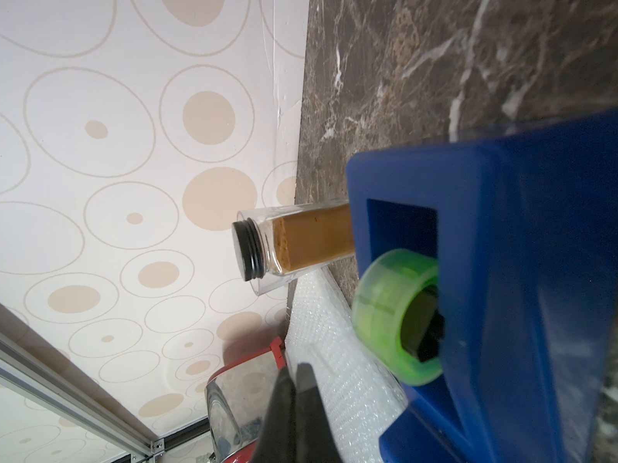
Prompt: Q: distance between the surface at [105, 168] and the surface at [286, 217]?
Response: about 235 mm

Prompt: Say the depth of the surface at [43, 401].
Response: about 398 mm

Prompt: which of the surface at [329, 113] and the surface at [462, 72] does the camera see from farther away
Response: the surface at [329, 113]

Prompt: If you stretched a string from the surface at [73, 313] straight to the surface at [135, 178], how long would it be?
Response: about 239 mm

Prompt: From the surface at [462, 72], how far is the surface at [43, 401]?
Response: about 657 mm

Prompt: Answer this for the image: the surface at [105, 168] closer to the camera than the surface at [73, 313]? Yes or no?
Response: yes

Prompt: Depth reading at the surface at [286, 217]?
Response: about 184 mm

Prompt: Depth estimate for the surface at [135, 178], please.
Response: about 296 mm

